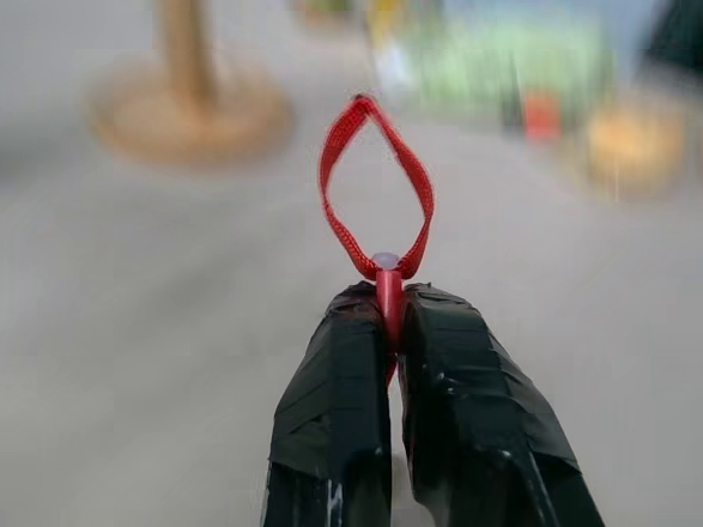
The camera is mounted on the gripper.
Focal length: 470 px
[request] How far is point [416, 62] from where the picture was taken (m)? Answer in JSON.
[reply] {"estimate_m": 0.416}
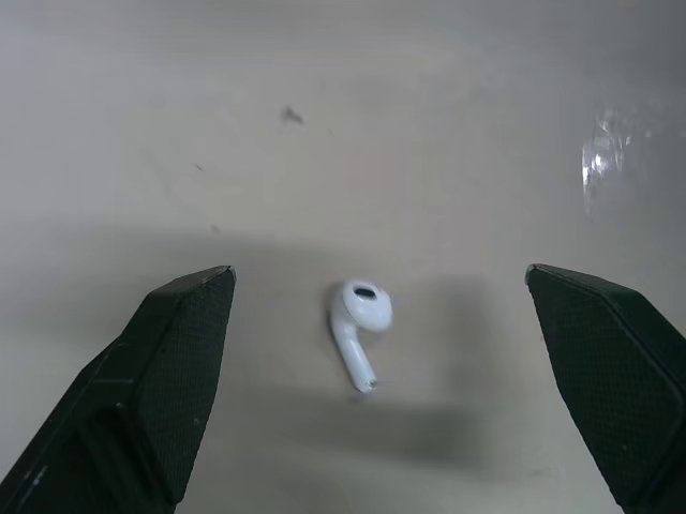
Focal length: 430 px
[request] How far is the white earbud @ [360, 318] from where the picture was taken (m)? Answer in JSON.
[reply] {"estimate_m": 0.121}
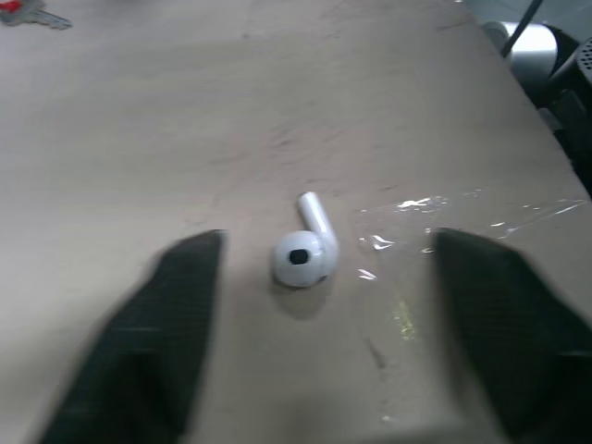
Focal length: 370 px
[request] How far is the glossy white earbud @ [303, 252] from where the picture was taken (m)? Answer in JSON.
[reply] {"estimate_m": 0.097}
